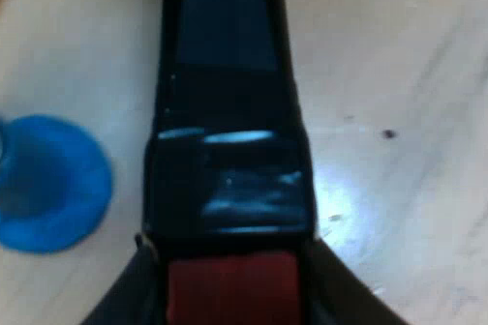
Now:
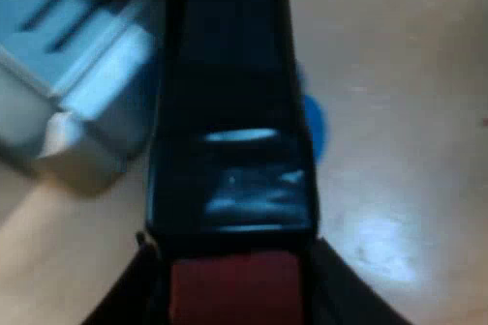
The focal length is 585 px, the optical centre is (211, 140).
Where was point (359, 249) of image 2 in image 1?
hidden
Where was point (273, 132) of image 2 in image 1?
moved
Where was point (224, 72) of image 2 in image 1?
moved
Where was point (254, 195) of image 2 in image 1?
moved
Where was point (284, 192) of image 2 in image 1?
moved
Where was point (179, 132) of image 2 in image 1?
moved
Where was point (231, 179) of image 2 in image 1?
moved
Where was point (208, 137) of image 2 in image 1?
moved
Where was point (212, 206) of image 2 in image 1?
moved
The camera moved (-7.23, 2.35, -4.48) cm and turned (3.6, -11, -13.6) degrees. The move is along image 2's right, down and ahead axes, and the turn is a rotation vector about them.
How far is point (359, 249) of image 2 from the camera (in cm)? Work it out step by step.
Same point in image 1: hidden, so can't triangulate
Depth by eye ~ 25.2 cm
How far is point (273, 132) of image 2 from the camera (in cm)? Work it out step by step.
Same point in image 1: it moved, so can't triangulate
Depth by eye ~ 9.0 cm
